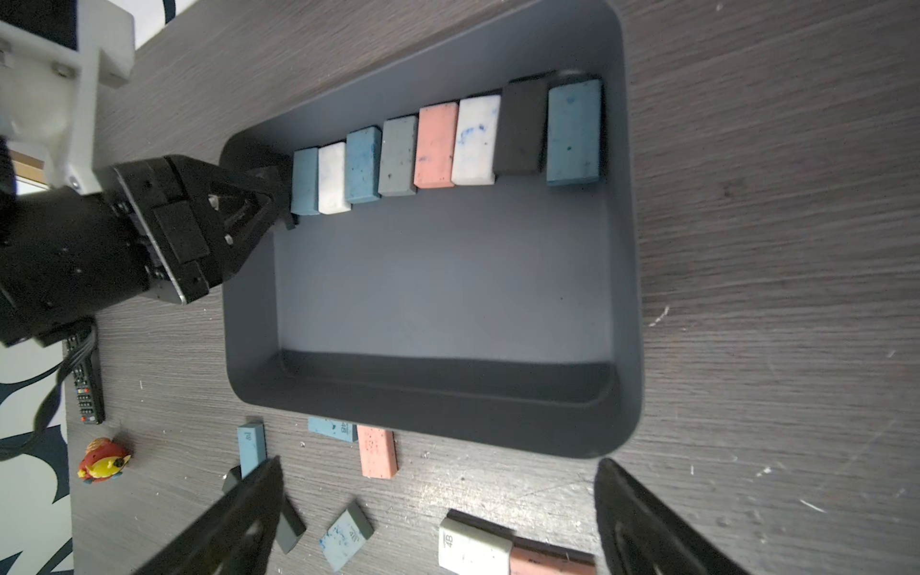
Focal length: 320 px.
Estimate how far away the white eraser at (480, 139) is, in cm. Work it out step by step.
Actual size ≈ 2.4 cm
Edges: (456, 138), (495, 141)
Apparent size = sqrt((495 - 456)^2 + (141 - 138)^2) = 39 px
Depth = focal length * actual size / apparent size = 320 * 2.4 / 39 = 19.7 cm
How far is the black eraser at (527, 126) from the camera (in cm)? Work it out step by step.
Actual size ≈ 2.6 cm
Edges: (498, 123), (545, 128)
Apparent size = sqrt((545 - 498)^2 + (128 - 123)^2) = 47 px
Depth = focal length * actual size / apparent size = 320 * 2.6 / 47 = 17.7 cm
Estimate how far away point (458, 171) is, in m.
0.188
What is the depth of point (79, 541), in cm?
50.5
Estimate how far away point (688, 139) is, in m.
0.152
